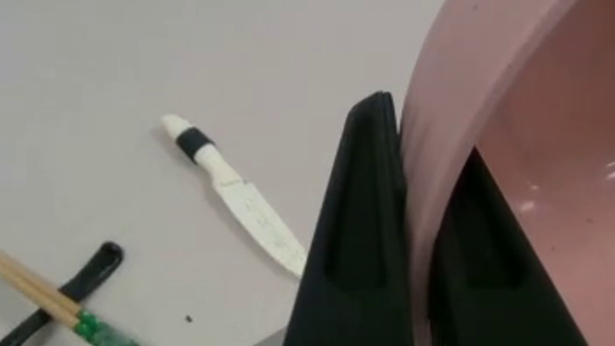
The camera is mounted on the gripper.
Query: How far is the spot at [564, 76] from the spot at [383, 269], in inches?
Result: 3.3
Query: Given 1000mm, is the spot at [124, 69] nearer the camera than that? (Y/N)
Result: Y
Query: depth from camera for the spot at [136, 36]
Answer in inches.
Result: 25.0
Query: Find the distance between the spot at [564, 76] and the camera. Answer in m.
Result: 0.132
